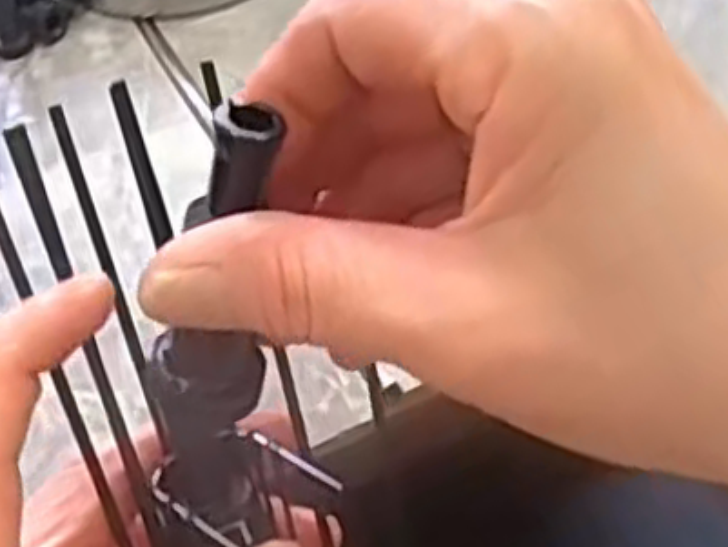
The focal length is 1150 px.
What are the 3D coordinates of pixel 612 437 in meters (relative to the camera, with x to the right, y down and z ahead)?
(0.042, 0.027, 0.197)

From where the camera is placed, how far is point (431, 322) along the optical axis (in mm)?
193

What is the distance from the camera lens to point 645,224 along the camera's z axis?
0.18 meters

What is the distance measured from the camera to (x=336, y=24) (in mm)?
199

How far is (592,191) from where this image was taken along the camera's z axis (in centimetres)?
18.4

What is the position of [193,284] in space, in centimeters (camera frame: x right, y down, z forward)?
(-3.0, 0.2, 20.3)

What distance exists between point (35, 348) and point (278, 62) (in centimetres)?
7.0

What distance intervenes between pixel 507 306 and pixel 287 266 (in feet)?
0.13

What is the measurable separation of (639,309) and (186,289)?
77 millimetres

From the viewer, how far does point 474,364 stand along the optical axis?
193 mm

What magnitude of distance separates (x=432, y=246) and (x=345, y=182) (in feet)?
0.15

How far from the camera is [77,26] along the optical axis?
1.714 feet

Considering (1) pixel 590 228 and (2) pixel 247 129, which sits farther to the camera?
(2) pixel 247 129

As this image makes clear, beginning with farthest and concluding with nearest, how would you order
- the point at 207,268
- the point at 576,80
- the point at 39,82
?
the point at 39,82
the point at 207,268
the point at 576,80

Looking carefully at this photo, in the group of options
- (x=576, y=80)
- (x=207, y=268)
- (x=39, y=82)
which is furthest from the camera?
(x=39, y=82)

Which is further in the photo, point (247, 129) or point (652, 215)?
point (247, 129)

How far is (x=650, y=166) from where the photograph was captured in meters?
0.18

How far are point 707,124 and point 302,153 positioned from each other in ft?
0.25

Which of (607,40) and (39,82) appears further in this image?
(39,82)

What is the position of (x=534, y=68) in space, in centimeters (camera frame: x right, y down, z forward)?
(2.7, -3.2, 18.1)

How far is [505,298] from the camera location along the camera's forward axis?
19.0 cm

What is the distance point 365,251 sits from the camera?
0.653 feet

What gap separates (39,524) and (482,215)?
0.12 m
